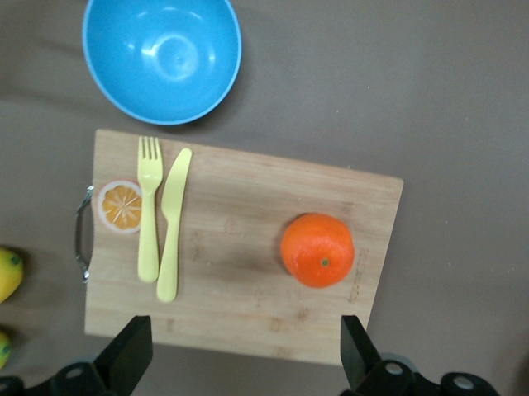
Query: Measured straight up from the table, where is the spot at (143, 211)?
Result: 0.019 m
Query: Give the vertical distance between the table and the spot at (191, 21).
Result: 0.016 m
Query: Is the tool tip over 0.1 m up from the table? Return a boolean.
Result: True
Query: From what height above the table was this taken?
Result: 0.354 m
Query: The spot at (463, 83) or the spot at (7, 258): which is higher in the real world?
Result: The spot at (7, 258)
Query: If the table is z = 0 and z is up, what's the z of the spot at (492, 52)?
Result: 0.000 m
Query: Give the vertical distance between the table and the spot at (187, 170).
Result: 0.016 m
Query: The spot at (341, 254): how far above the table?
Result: 0.069 m
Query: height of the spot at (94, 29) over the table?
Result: 0.047 m
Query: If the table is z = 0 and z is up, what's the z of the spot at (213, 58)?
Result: 0.017 m
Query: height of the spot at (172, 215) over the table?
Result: 0.017 m
